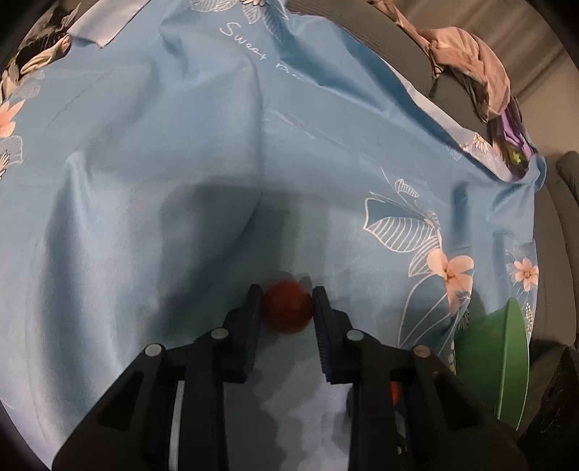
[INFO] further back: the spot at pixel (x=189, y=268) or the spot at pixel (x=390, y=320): the spot at pixel (x=390, y=320)
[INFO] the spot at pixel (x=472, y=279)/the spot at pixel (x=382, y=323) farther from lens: the spot at pixel (x=472, y=279)
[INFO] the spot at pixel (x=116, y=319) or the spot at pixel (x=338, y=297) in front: the spot at pixel (x=116, y=319)
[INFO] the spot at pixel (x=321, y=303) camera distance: 99 mm
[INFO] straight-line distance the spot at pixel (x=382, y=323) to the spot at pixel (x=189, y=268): 136 mm
